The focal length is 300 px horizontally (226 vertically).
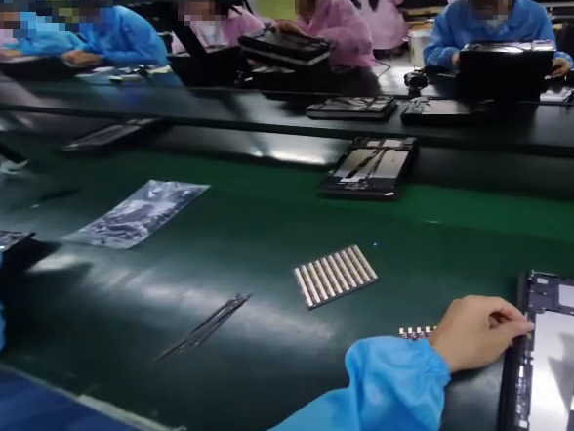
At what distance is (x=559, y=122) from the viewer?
2.009 feet

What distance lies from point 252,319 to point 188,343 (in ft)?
0.25

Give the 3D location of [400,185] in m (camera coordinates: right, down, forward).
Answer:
(0.205, -0.075, 0.546)

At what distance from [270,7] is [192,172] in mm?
617

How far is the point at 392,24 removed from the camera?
9.721 ft

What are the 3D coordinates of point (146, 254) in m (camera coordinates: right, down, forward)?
(-0.195, 0.078, 0.632)

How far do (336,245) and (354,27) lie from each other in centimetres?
111.5

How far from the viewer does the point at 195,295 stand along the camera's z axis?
0.53 meters

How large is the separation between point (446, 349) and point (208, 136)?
953 mm

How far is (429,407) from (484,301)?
12.3cm

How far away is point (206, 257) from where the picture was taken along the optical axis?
57.8 centimetres

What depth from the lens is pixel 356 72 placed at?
3.769 ft

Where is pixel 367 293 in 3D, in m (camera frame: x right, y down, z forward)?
(0.104, 0.138, 0.411)

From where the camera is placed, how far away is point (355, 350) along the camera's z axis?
0.29 metres

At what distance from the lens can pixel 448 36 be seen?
920 mm

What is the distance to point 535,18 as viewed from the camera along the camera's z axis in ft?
2.33

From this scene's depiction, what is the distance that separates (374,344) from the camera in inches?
11.28

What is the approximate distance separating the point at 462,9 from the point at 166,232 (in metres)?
1.24
